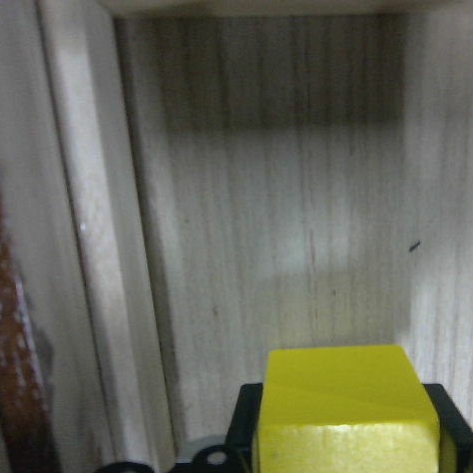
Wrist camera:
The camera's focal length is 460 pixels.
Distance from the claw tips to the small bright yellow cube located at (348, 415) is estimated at 4 centimetres.
